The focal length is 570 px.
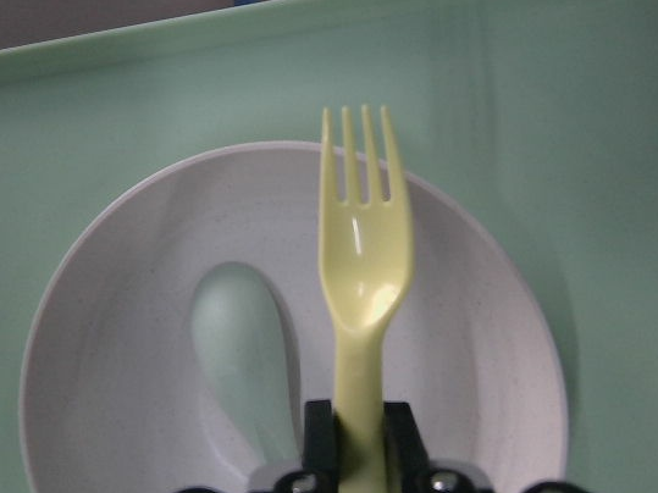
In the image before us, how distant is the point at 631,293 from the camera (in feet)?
0.702

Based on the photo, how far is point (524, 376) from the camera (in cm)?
20.3

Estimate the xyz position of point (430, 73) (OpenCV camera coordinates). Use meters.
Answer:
(0.039, -0.067, 0.220)

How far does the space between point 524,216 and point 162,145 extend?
0.481 feet

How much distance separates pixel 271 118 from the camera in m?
0.227

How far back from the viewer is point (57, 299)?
0.684 ft

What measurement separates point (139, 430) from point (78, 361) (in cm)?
3.7

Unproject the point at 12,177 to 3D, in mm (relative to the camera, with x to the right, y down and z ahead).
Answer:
(-135, -30, 238)

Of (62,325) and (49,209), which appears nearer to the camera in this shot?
(62,325)

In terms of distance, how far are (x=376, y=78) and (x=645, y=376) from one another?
0.496 ft

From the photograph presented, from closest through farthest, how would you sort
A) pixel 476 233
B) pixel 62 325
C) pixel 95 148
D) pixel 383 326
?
pixel 383 326 < pixel 476 233 < pixel 62 325 < pixel 95 148

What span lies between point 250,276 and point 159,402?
64 mm

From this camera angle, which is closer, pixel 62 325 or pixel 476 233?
pixel 476 233

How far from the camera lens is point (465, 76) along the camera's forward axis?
21.9 centimetres

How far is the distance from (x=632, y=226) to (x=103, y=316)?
205 millimetres

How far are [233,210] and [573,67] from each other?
0.459ft

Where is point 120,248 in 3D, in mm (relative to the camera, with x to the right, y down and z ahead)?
(-80, 1, 215)

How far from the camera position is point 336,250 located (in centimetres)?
16.9

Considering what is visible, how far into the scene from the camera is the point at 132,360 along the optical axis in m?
0.227

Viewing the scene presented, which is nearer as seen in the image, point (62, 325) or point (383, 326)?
point (383, 326)

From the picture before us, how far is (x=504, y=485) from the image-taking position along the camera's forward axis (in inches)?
8.11

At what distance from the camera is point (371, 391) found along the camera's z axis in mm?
151

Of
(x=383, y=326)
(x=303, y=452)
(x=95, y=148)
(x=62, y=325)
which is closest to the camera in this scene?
(x=303, y=452)
